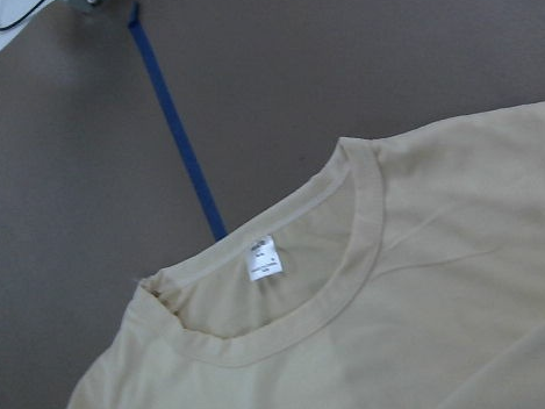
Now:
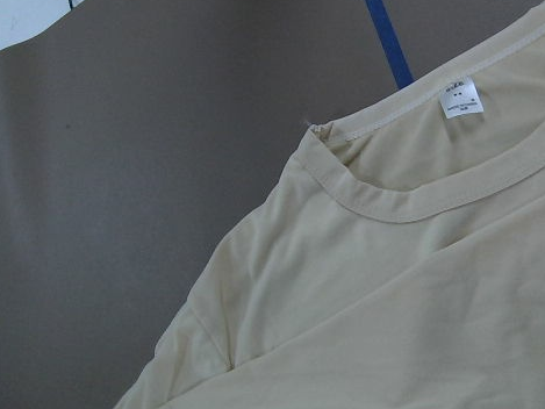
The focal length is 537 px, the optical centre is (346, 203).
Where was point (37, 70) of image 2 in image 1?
out of view
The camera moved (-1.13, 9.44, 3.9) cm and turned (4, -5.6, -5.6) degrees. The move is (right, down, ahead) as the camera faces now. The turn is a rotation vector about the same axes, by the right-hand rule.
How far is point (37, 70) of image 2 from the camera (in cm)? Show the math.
Same point in image 1: out of view, so can't triangulate
Depth ~ 49.4 cm
